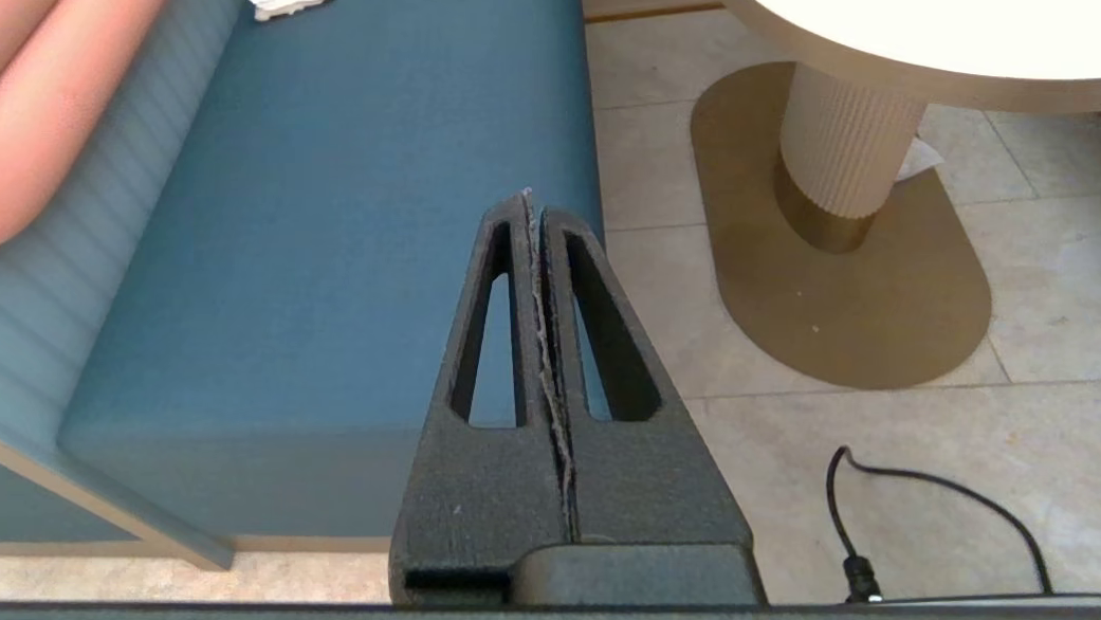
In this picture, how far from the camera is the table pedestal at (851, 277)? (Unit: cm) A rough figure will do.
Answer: Around 104 cm.
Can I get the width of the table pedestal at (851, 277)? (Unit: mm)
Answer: I'd estimate 391 mm.
